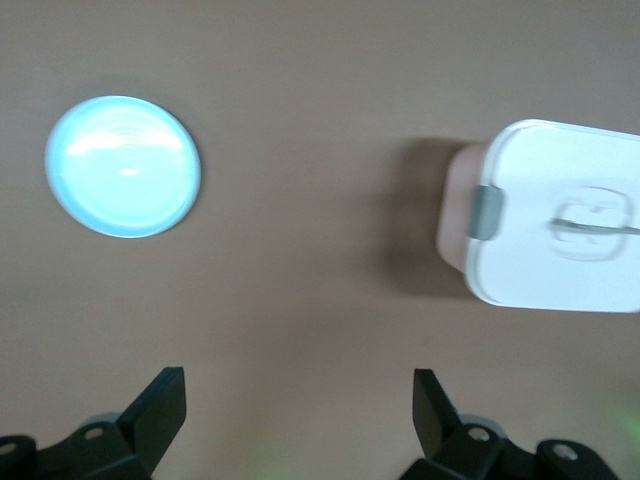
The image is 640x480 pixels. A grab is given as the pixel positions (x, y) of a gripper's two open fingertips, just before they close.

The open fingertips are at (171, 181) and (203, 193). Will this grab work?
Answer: Yes

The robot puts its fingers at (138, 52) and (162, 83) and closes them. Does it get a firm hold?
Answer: No

